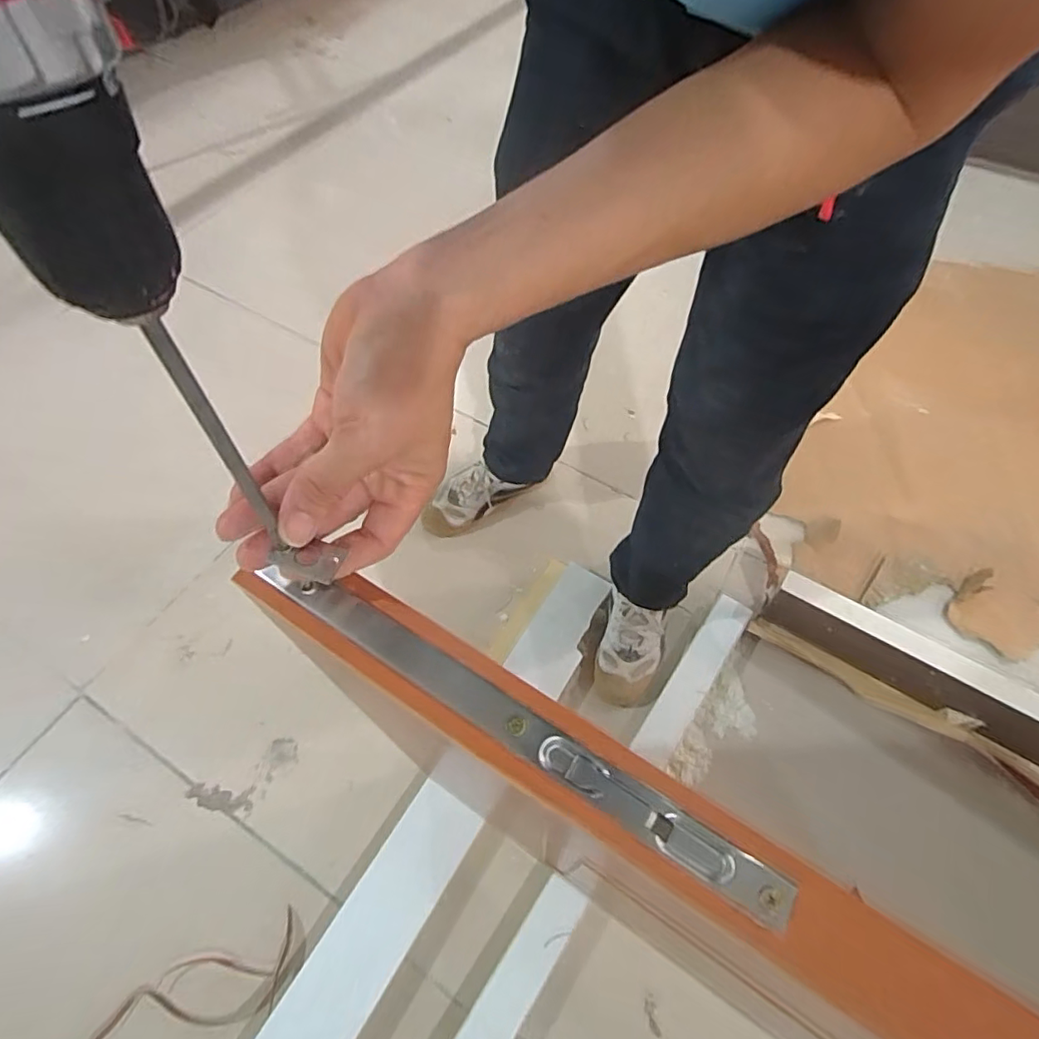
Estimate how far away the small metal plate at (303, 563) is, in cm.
28.2
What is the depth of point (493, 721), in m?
0.270
